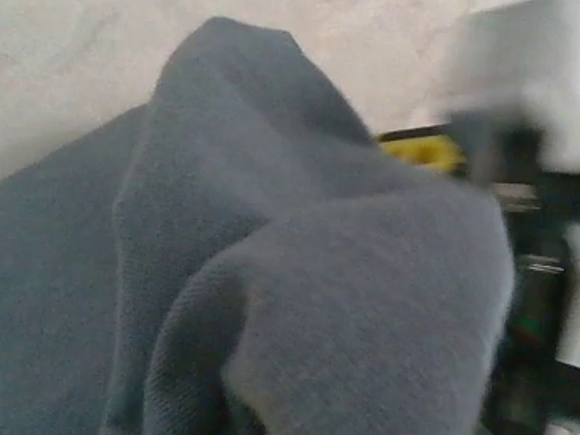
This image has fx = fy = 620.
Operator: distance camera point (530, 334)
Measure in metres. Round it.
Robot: 0.16 metres
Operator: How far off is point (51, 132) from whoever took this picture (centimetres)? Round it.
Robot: 27 centimetres
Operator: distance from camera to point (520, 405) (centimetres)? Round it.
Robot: 15 centimetres
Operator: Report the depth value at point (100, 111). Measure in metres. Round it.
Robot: 0.28 metres
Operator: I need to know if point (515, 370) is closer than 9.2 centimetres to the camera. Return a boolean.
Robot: false
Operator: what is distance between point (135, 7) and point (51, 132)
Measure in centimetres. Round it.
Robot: 7 centimetres
